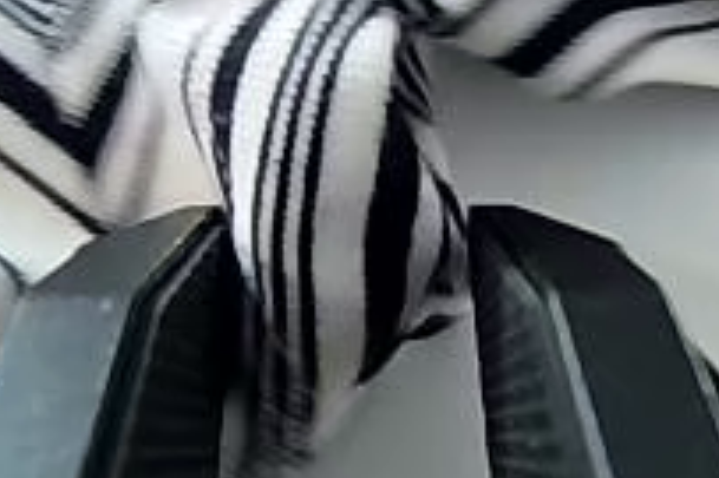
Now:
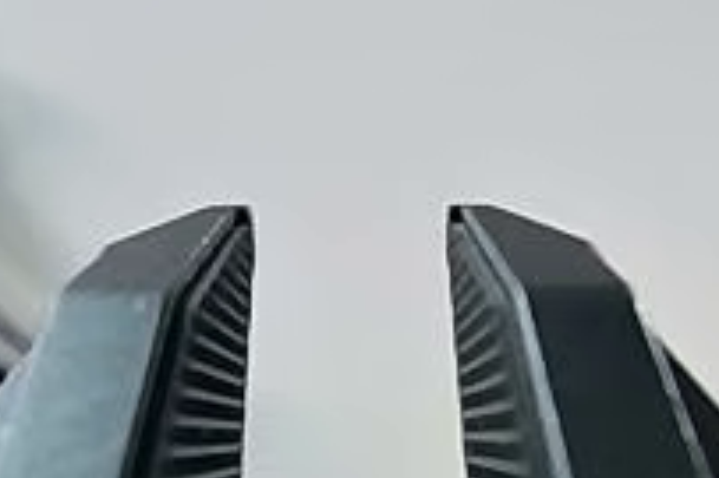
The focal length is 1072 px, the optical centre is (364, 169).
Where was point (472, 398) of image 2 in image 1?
on the gripper
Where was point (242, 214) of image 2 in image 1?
on the gripper
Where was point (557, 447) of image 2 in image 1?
on the gripper
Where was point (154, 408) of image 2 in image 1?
on the gripper
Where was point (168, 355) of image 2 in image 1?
on the gripper
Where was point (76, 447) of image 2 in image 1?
on the gripper
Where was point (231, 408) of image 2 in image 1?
on the gripper
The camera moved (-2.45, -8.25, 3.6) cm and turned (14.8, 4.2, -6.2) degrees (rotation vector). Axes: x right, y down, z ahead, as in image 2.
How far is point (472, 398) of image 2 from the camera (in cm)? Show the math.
Match in image 1: it moves with the camera, so can't triangulate
Depth by eye ≈ 8.1 cm
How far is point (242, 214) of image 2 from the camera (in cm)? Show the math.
Match in image 1: it moves with the camera, so can't triangulate
Depth by eye ≈ 9.8 cm
